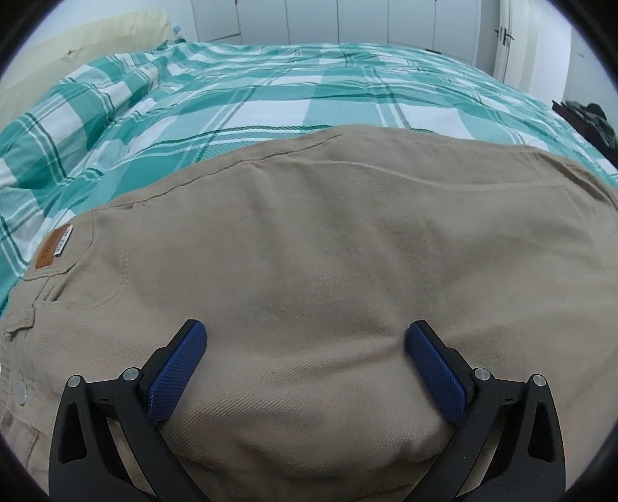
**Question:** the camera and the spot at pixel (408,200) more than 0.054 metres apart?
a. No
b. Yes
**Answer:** b

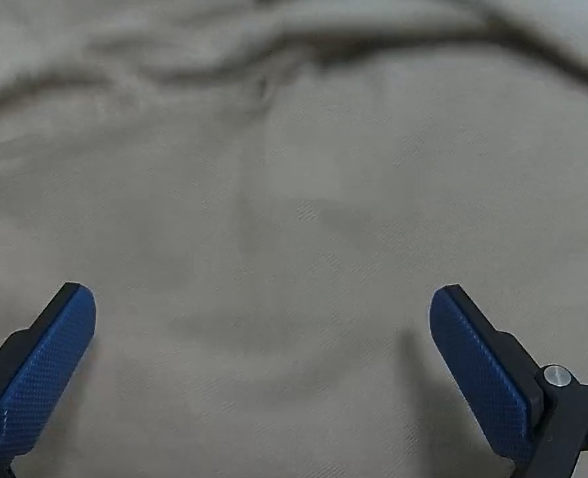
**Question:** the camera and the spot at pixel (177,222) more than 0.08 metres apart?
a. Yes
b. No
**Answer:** a

